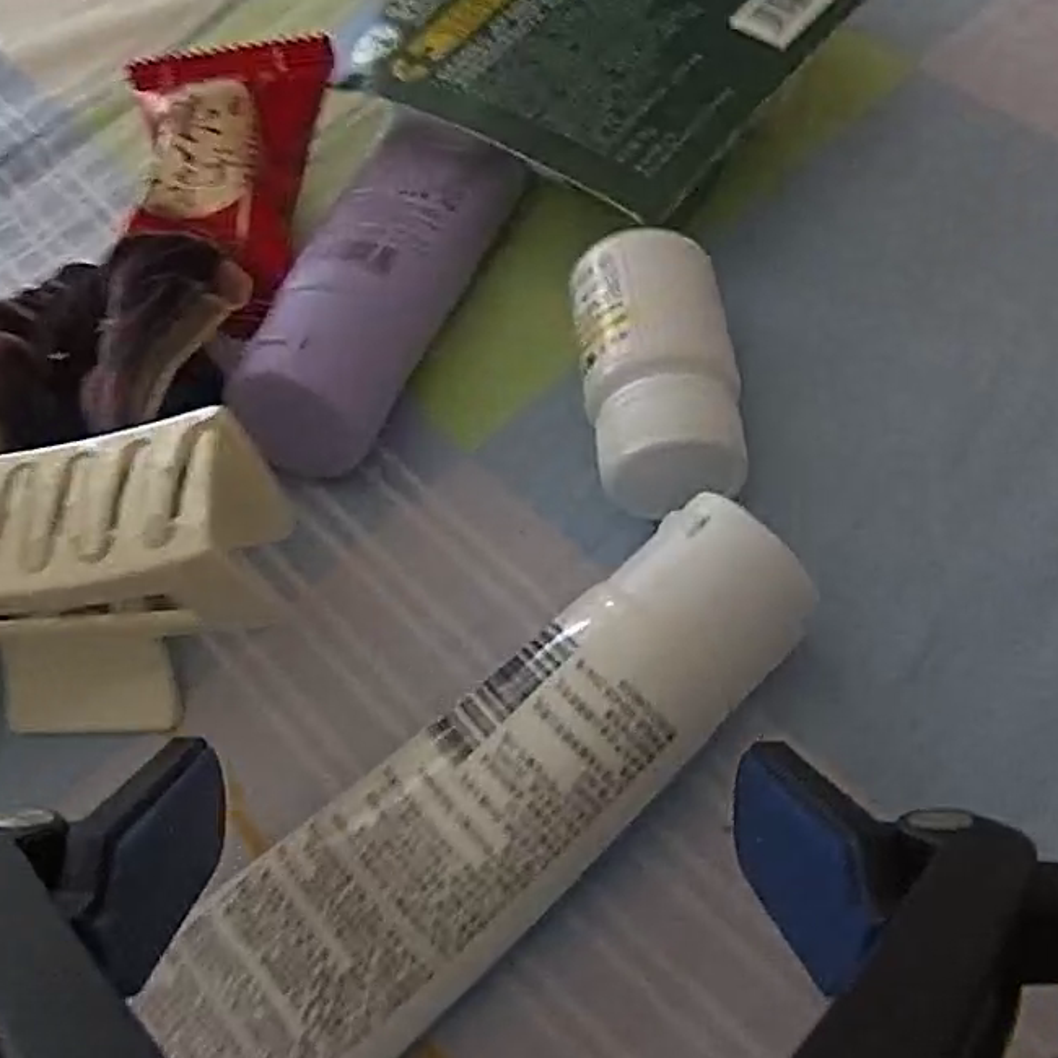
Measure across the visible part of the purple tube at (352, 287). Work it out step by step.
Actual span ≈ 3.1 cm
Edge pixels: (298, 255), (433, 336)
Span in pixels = sqrt((433 - 298)^2 + (336 - 255)^2) = 157 px
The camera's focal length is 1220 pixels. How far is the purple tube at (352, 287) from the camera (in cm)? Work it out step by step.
Depth = focal length * actual span / span in pixels = 1220 * 3.1 / 157 = 24.1 cm
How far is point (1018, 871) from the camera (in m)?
0.09
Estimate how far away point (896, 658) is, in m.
0.19
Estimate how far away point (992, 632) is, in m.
0.19
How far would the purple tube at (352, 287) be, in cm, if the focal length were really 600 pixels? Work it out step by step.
Depth = focal length * actual span / span in pixels = 600 * 3.1 / 157 = 11.8 cm
